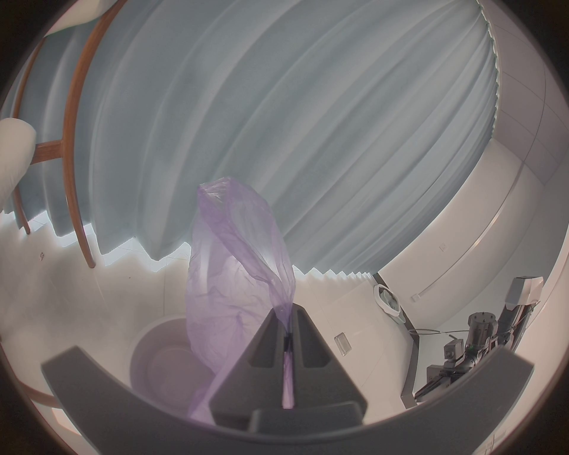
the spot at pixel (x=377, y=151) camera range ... 47 cm.
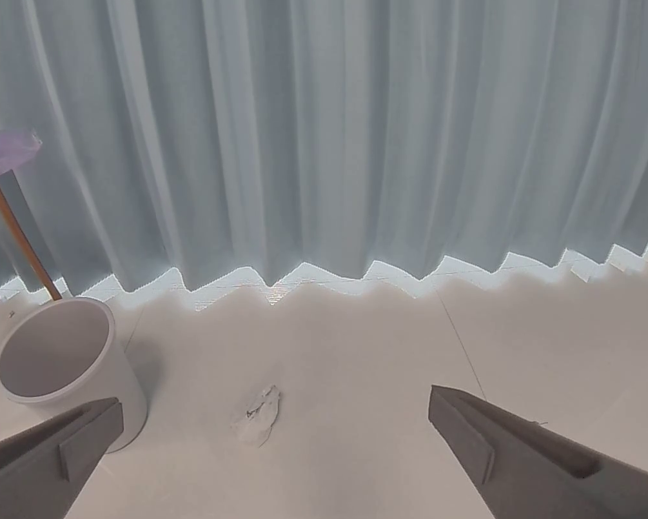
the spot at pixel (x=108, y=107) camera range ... 60 cm.
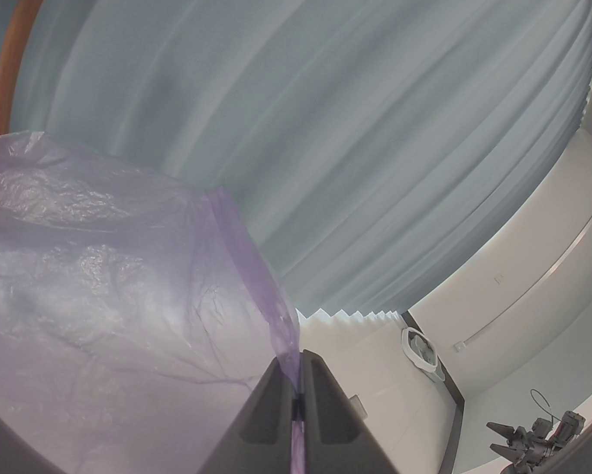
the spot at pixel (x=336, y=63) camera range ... 33 cm.
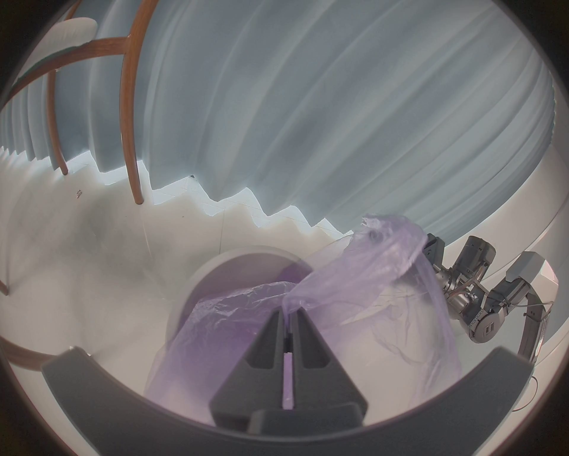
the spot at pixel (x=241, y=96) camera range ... 24 cm.
